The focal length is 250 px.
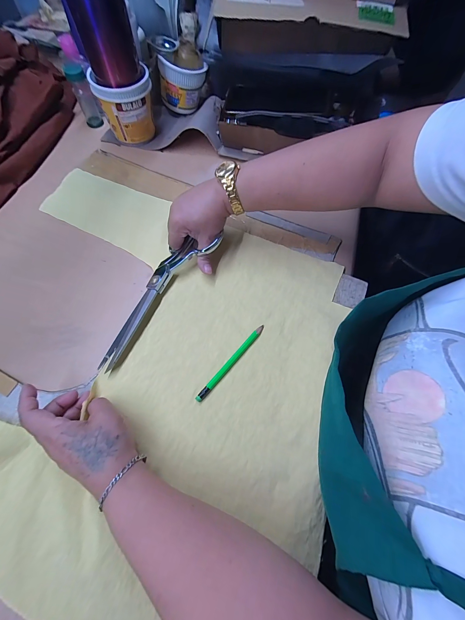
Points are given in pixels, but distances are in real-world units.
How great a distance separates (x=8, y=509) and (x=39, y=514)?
3.2 centimetres

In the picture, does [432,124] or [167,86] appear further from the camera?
[167,86]

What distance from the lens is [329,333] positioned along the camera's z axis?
31.6 cm

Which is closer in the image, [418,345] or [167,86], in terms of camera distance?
[418,345]

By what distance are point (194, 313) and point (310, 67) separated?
1.435 ft

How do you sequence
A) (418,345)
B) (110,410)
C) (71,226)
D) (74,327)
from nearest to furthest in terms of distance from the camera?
(418,345) → (110,410) → (74,327) → (71,226)

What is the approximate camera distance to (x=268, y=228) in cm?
39.6

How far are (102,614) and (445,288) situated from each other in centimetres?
38.5

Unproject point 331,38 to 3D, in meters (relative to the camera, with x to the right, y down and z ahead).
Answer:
(0.139, -0.384, 0.355)

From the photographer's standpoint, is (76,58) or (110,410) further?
(76,58)

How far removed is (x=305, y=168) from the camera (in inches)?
10.70

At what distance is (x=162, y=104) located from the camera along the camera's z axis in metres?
0.503

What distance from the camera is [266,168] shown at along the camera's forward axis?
11.45 inches

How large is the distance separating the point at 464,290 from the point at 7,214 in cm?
57.9

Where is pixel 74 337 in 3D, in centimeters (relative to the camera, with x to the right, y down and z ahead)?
(-20.2, 3.5, 32.2)

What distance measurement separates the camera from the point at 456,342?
0.168 metres

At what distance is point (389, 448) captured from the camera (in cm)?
16.7

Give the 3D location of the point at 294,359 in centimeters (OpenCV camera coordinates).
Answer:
(7.7, 6.1, 31.1)

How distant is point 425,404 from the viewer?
172mm

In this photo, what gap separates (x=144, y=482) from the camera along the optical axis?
210mm

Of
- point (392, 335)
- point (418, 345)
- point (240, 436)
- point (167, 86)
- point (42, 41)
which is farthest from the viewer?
point (42, 41)

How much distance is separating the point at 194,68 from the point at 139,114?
0.140 m

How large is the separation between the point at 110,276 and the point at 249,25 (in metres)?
0.395
